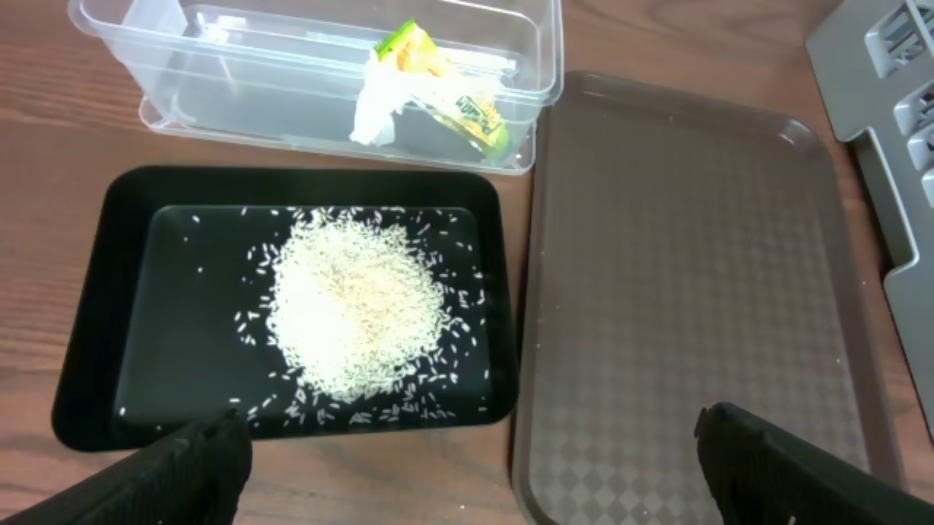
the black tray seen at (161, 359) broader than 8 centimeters Yes.
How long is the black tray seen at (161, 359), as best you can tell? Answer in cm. 27.2 centimeters.
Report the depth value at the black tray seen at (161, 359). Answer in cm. 31.4 centimeters.
